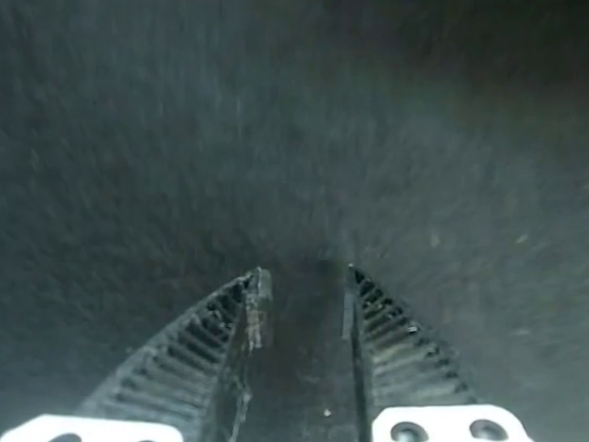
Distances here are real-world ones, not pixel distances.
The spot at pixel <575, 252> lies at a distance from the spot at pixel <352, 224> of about 7 cm.
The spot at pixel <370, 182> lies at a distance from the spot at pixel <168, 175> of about 6 cm.
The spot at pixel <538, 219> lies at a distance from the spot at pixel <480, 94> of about 4 cm.
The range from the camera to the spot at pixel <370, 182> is 15 cm.
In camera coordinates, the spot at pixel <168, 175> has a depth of 14 cm.
